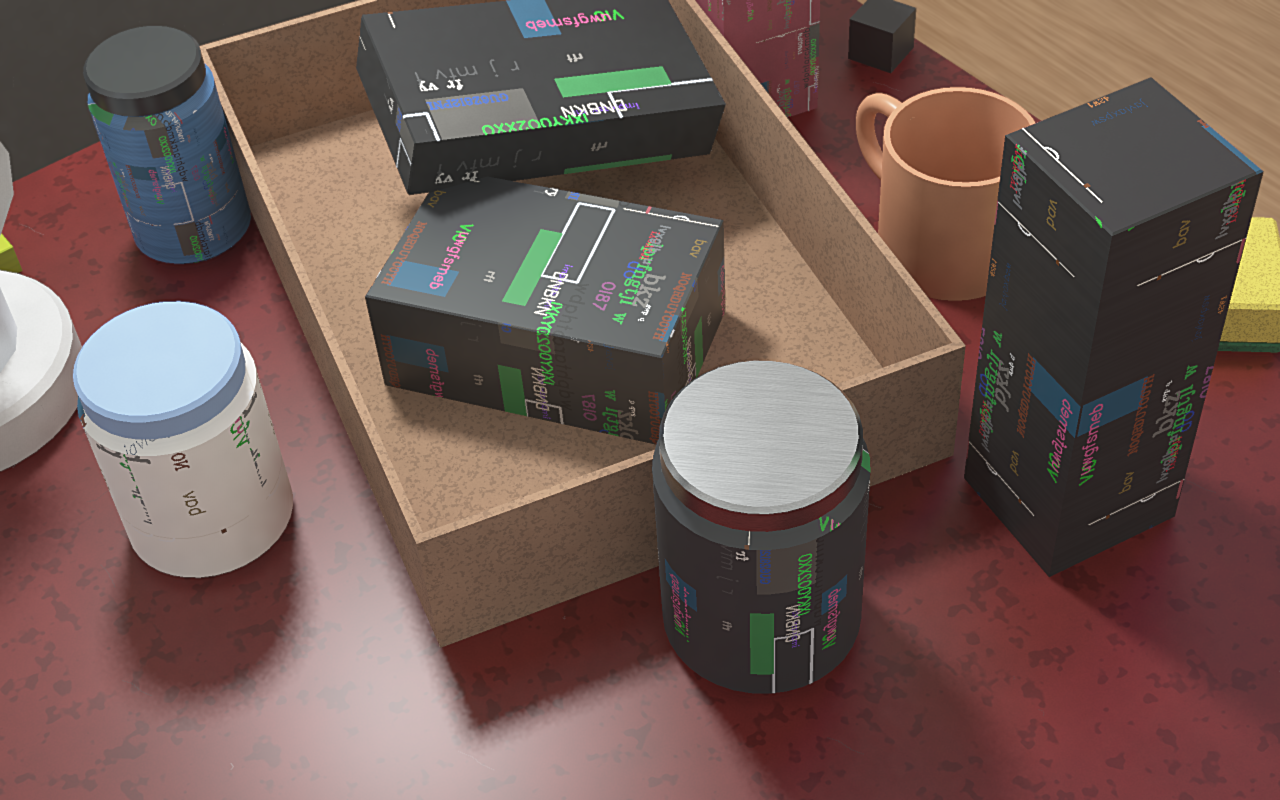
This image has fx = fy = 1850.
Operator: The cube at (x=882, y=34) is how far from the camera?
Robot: 1.065 m
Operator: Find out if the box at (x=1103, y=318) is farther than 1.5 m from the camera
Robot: no
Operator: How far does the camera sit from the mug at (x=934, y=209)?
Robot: 0.911 m
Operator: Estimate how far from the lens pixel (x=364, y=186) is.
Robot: 1.033 m
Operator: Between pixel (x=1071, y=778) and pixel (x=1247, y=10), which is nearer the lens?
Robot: pixel (x=1071, y=778)
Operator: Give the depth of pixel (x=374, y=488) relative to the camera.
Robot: 0.869 m
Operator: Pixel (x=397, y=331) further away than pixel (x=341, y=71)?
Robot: no
